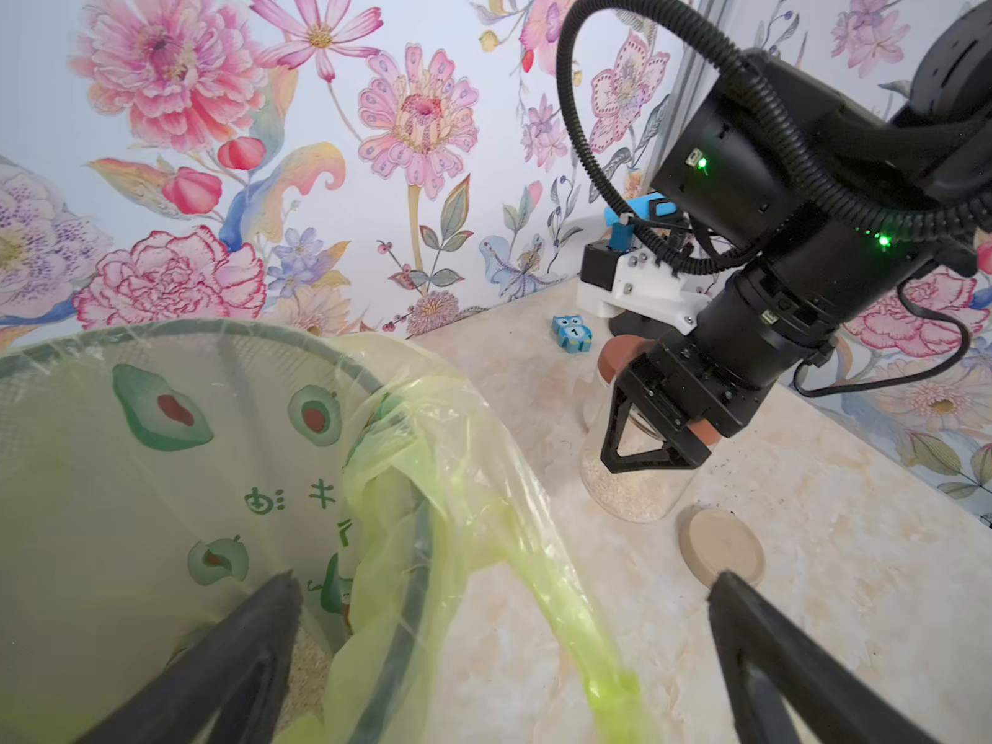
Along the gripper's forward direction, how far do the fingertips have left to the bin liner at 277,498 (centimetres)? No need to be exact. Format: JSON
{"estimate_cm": 14}
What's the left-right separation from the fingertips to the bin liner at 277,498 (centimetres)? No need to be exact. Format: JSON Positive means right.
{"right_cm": -14}
